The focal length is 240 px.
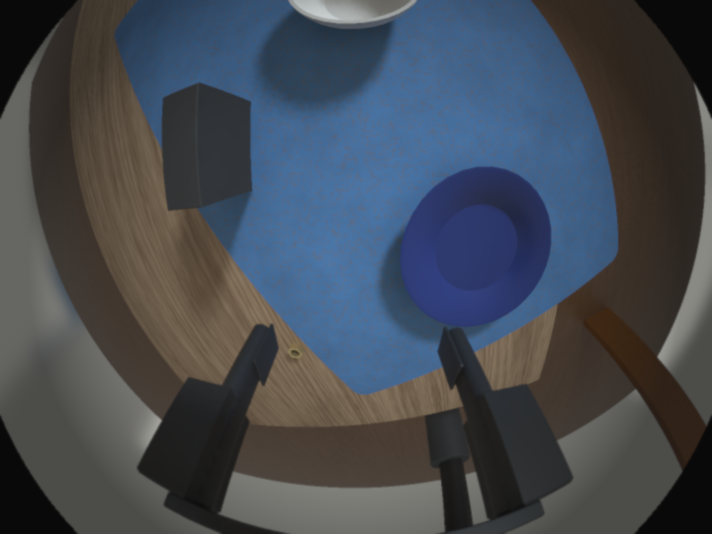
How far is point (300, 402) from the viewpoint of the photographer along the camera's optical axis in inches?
12.27

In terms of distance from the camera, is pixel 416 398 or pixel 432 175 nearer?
pixel 432 175

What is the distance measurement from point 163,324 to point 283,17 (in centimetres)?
41.1

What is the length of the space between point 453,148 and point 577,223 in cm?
16.3

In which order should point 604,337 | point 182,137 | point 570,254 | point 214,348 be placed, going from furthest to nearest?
point 604,337, point 214,348, point 570,254, point 182,137

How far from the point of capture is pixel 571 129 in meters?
0.135

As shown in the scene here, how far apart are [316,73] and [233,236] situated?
0.535ft

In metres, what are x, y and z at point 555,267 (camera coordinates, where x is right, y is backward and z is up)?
(0.214, -0.195, -0.001)

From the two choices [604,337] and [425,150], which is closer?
[425,150]

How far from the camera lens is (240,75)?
14.3 cm

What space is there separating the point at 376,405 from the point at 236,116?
0.369m

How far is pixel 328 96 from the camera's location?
0.152 m

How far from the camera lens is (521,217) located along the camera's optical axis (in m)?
0.171

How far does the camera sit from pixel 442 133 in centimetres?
15.8

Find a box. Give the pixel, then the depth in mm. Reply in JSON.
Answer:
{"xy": [205, 146], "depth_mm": 114}

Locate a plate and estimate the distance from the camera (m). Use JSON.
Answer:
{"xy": [476, 246], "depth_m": 0.191}

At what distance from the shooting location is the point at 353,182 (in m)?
0.181

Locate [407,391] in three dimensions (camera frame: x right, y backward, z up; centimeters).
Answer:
(6.8, -28.2, -16.4)

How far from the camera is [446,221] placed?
183mm

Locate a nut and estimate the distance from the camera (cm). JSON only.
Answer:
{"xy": [294, 352], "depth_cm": 25.9}
